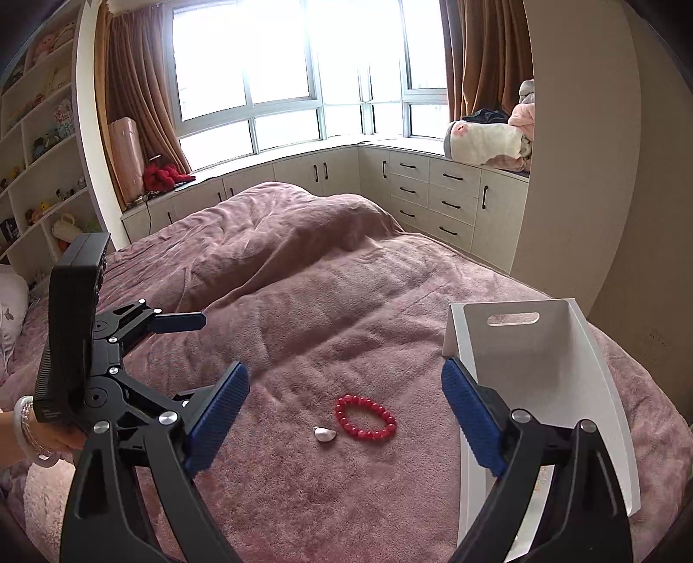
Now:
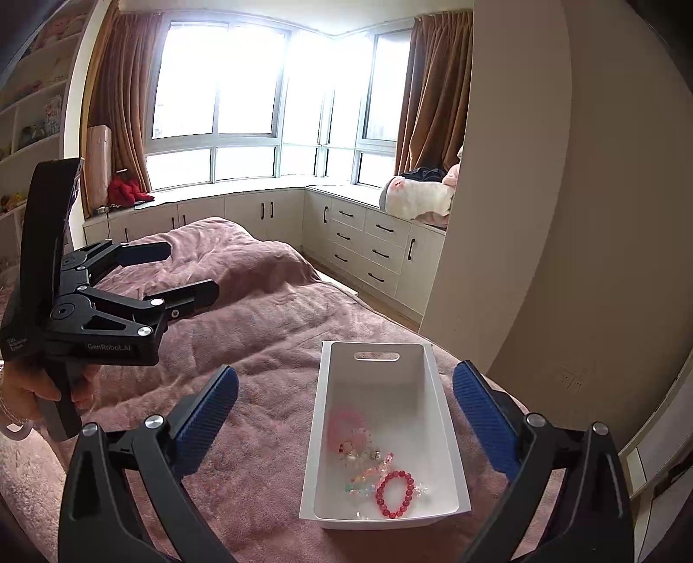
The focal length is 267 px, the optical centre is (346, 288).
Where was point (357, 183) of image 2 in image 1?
[411, 136]
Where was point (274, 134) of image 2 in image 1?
[313, 97]
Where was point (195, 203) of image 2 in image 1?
[241, 174]
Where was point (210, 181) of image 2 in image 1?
[254, 152]
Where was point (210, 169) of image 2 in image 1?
[252, 140]
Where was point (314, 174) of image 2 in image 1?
[362, 132]
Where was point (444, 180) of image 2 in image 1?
[510, 121]
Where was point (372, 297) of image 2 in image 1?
hidden
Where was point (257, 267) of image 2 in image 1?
[330, 223]
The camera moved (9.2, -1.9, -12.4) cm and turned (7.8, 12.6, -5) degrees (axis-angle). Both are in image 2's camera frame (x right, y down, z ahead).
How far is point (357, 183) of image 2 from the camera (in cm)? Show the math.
In image 1: (411, 136)
Lens distortion: too large to triangulate
Depth by eye ≈ 248.8 cm
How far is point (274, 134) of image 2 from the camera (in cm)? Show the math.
In image 1: (313, 97)
Lens distortion: too large to triangulate
Depth by eye ≈ 226.0 cm
